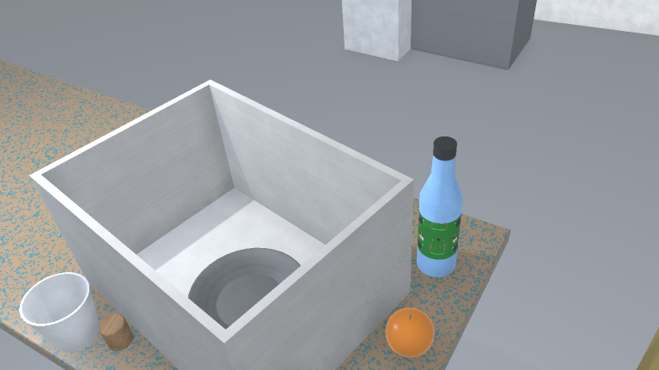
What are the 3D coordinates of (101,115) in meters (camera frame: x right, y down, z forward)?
(-0.500, -0.153, 1.265)

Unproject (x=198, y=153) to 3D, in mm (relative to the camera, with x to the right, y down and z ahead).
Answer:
(-215, -52, 944)

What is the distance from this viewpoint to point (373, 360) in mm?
756

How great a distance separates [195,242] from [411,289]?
14.30 inches

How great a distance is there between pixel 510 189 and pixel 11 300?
1.707 meters

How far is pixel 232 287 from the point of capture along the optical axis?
861 mm

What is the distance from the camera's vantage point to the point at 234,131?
3.042 ft

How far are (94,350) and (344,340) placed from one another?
35.7 cm

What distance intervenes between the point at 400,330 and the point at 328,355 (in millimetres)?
98

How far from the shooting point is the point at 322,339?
0.686m

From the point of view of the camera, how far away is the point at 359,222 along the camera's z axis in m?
0.643

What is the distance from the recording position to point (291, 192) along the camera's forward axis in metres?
0.903

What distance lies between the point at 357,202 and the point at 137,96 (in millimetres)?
2299

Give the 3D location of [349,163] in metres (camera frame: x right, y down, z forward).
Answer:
(0.026, -0.028, 0.751)

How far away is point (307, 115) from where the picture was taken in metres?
2.588

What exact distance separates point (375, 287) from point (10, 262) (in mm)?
617

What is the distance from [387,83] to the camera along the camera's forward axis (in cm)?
274.7

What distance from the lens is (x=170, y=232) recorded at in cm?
96.7
